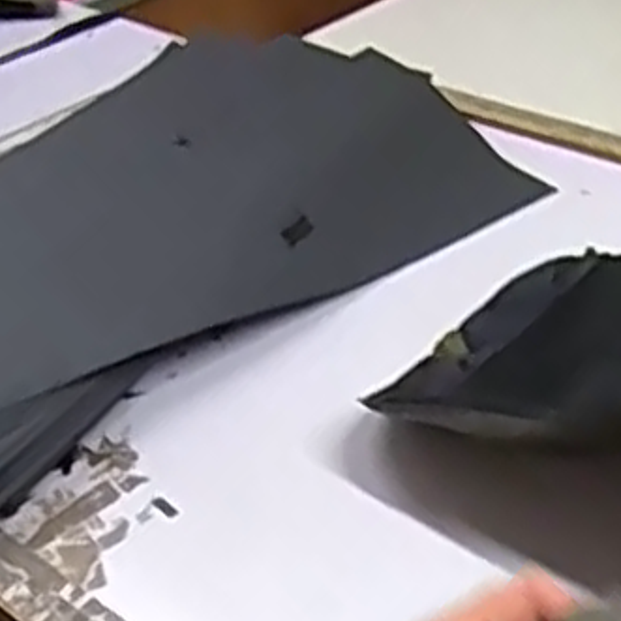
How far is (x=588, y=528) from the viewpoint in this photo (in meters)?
0.74

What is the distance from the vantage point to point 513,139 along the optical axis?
103.3 cm

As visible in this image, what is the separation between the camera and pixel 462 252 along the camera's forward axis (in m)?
0.92

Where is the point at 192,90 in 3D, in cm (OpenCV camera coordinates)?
(-10.8, -20.1, 110.6)

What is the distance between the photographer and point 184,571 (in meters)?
0.70

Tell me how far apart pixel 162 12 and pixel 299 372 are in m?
1.00

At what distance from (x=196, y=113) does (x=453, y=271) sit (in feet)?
1.03

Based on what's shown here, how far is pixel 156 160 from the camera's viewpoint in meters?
1.03

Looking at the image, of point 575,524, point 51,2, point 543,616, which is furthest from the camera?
point 51,2

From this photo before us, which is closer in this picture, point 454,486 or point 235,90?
point 454,486

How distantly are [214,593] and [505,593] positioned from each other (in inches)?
12.48

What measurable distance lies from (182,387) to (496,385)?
20.7 cm

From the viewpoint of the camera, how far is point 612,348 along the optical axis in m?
0.78

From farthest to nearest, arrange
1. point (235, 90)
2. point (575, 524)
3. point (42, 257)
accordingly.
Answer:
point (235, 90) → point (42, 257) → point (575, 524)

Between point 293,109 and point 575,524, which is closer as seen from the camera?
point 575,524

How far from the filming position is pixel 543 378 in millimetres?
780

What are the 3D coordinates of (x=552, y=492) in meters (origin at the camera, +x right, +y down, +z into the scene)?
(0.149, 0.112, 0.742)

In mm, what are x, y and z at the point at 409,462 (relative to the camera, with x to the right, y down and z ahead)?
(62, 94, 753)

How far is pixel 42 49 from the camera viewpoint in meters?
1.32

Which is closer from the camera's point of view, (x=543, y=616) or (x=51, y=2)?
(x=543, y=616)

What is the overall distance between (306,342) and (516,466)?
17.8 cm

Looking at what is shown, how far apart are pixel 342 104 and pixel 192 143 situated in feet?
0.46

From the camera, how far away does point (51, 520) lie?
72.9 centimetres
